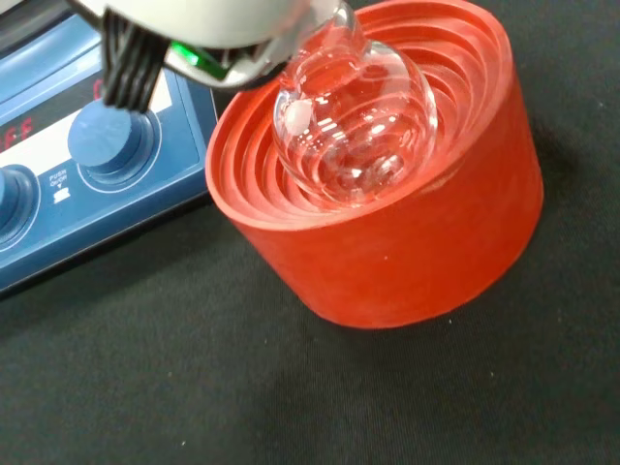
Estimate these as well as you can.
(1) How far is the bulb at pixel [354, 122] from where the picture was taken? Report lengths in meters. Number only.
Solution: 0.168
(2) Camera-to-pixel [595, 283] range? Report lengths in meters. Number only.
Solution: 0.159
(3) Camera-wise, pixel [130, 272] or pixel [503, 442], which is closer?
Solution: pixel [503, 442]
(4) Based on this photo, what's the distance between the bulb at pixel [354, 122] and pixel [583, 236]? Report lengths in meters. Number only.
Solution: 0.072
(5) From the viewpoint of this shot, is pixel [96, 303] under 0.5 meters away?
Solution: yes
(6) Which of pixel [242, 382] or pixel [396, 200] is the shorter distance from the camera?
Solution: pixel [396, 200]
(7) What's the depth of pixel [583, 236] in this frame? Report lengths in meters. Number only.
Solution: 0.168
(8) What's the 3D distance pixel [130, 272] to pixel [595, 283]? Report lengths in meters. Number only.
Solution: 0.175
